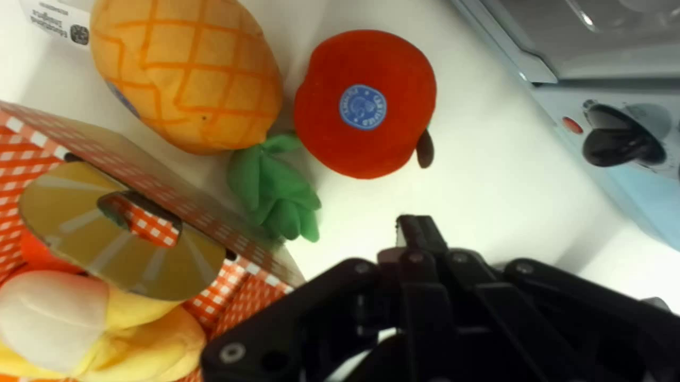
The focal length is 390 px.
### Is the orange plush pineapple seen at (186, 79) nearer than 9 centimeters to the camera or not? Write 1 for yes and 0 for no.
0

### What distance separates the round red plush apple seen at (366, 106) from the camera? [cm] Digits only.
18.8

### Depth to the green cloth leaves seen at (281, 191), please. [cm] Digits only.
23.4

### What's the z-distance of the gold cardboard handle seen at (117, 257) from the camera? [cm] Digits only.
15.0

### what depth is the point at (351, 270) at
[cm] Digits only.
11.8

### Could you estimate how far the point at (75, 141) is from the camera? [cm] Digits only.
18.3

